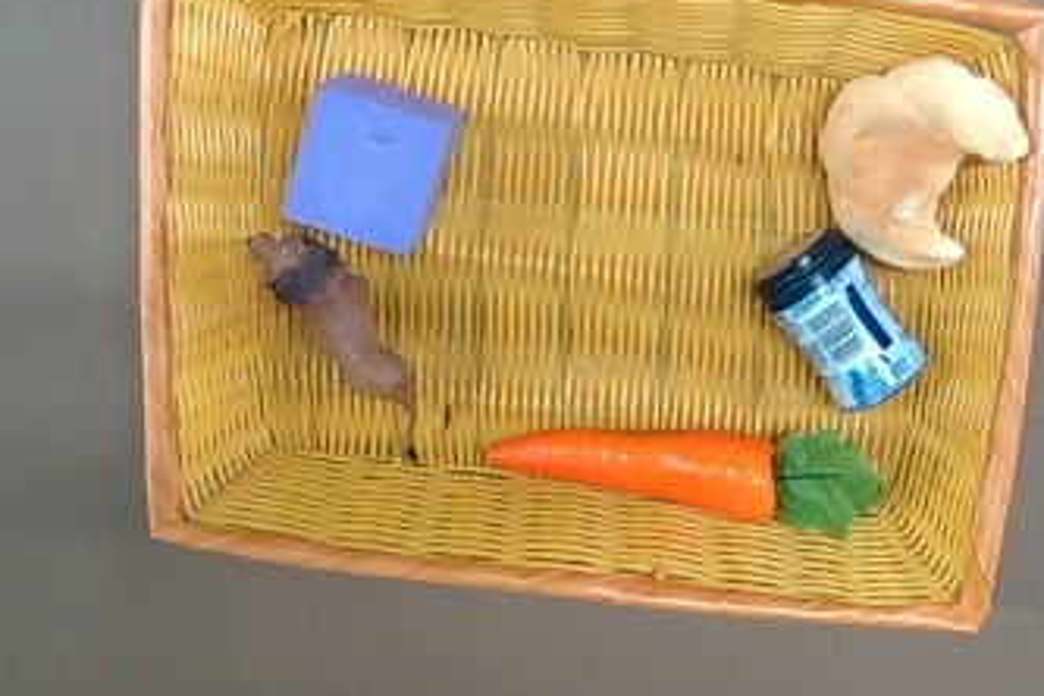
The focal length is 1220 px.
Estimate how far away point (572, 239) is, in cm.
58.4
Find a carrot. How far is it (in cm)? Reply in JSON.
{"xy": [719, 471], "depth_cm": 56.6}
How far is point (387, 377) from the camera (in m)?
0.559
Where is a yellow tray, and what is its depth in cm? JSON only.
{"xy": [641, 95], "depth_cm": 57.2}
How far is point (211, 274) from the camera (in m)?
0.557
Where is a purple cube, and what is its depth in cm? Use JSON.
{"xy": [377, 142], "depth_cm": 51.6}
